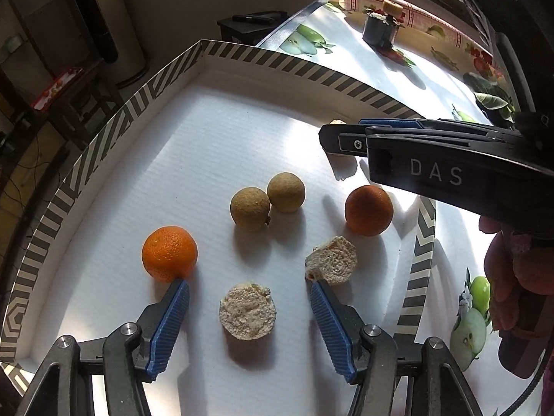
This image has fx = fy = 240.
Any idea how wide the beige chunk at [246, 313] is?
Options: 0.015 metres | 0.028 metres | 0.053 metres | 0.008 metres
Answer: 0.028 metres
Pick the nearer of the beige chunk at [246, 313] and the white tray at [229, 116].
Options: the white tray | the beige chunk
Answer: the beige chunk
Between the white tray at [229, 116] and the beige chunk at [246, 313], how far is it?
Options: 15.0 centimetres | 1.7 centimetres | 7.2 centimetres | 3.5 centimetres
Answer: 15.0 centimetres
